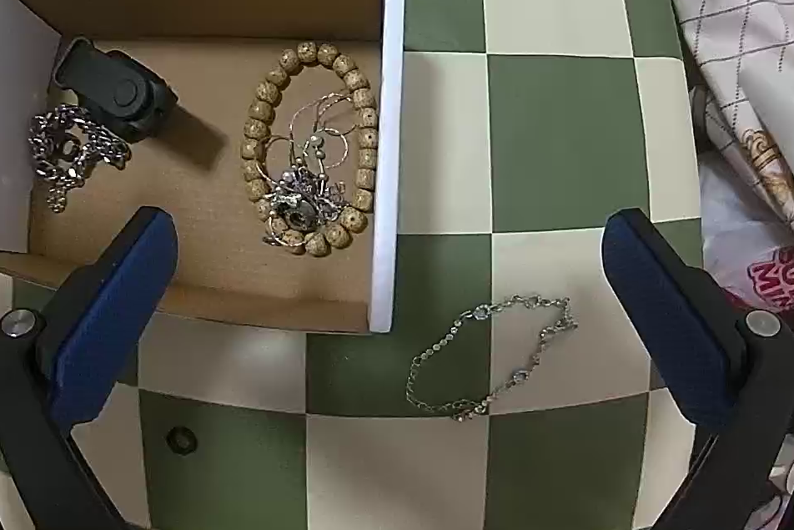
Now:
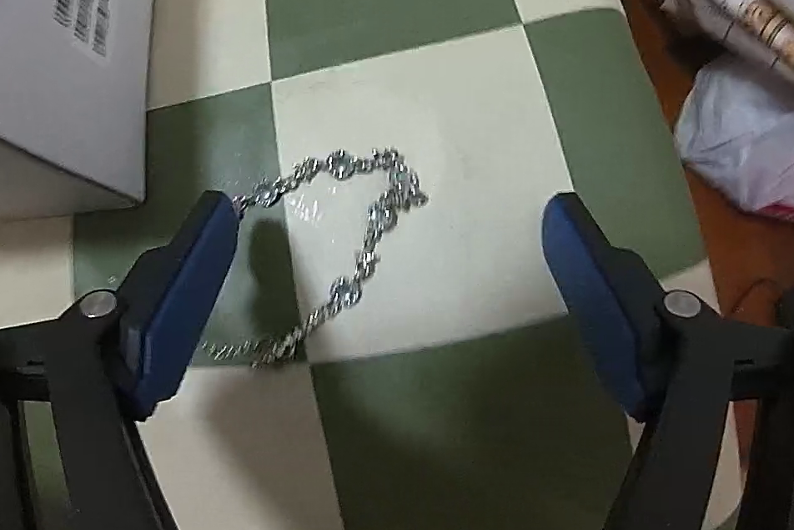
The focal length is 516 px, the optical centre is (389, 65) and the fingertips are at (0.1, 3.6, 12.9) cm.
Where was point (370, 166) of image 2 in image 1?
[549, 304]
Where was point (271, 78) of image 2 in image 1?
[492, 230]
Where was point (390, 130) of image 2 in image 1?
[567, 283]
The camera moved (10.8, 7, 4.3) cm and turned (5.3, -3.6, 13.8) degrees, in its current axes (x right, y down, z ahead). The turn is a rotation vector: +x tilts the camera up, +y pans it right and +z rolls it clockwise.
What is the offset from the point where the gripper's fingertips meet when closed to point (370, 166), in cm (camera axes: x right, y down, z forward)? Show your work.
Same point in image 1: (549, 304)
Lens distortion: too large to triangulate
Estimated depth ≈ 13.5 cm
Right of the camera = (x − centre x) × depth ÷ focal length = (370 − 389) × 13.5 ÷ 516 = -0.5 cm
Down from the camera = (y − centre y) × depth ÷ focal length = (166 − 65) × 13.5 ÷ 516 = 2.6 cm
From the fingertips = (right, down, depth) − fingertips = (-0.5, 2.6, 13.5) − (0.1, 3.6, 12.9) = (-0.6, -1.0, 0.6) cm
Between the fingers? maybe
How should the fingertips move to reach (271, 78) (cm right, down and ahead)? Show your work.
Same point in image 1: (492, 230)
Lens distortion: small
With the camera's turn undone = (492, 230) rotated by (-5.3, 3.6, -13.8) degrees = (574, 252)
Disparity in x = 574 − 271 = 303 px
Pixels from centre = 574 − 389 = 185 px
Depth = (focal length × move right − pixels from centre × move ahead) ÷ disparity = (516 × 10.8 − 185 × 4.3) ÷ 303 = (5572.8 − 795.5) ÷ 303 = 4777.3 ÷ 303 = 15.8 cm
Right of the camera = (x − centre x) × depth ÷ focal length = (271 − 389) × 15.8 ÷ 516 = -3.6 cm
Down from the camera = (y − centre y) × depth ÷ focal length = (78 − 65) × 15.8 ÷ 516 = 0.4 cm
From the fingertips = (right, down, depth) − fingertips = (-3.6, 0.4, 15.8) − (0.1, 3.6, 12.9) = (-3.7, -3.2, 2.9) cm
Between the fingers? no
